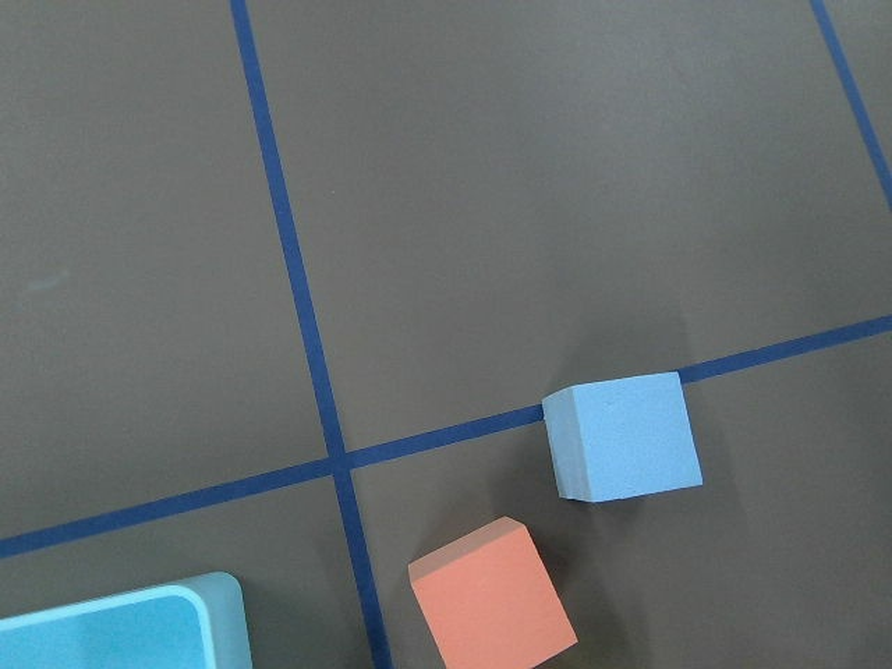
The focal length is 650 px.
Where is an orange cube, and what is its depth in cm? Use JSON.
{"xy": [484, 591], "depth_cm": 31.2}
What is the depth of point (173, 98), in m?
0.402
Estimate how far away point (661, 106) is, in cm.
43.5
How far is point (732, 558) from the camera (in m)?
0.385
